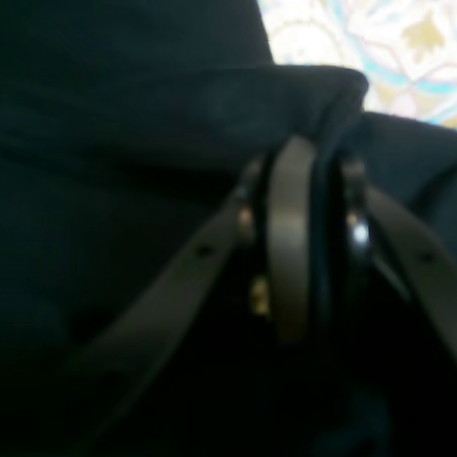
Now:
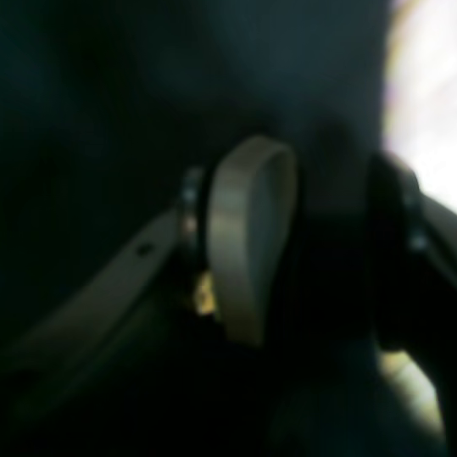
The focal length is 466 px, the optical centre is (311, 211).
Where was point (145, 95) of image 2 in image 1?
out of view
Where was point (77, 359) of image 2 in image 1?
on the gripper
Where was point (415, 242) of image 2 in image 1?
on the gripper
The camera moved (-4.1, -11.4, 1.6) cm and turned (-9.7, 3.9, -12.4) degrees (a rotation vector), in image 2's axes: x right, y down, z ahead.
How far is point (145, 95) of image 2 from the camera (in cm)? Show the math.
Same point in image 1: out of view, so can't triangulate
Depth by eye ≈ 11.7 cm
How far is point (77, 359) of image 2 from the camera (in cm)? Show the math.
Same point in image 1: it moves with the camera, so can't triangulate
Depth by eye ≈ 6.0 cm
